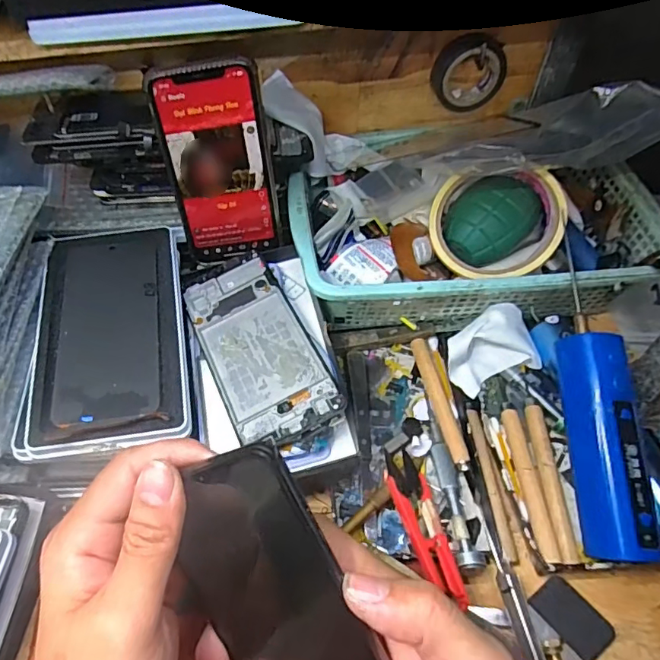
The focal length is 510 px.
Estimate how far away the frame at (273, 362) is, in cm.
35.7
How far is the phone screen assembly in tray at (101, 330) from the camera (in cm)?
35.9
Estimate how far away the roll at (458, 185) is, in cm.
39.5
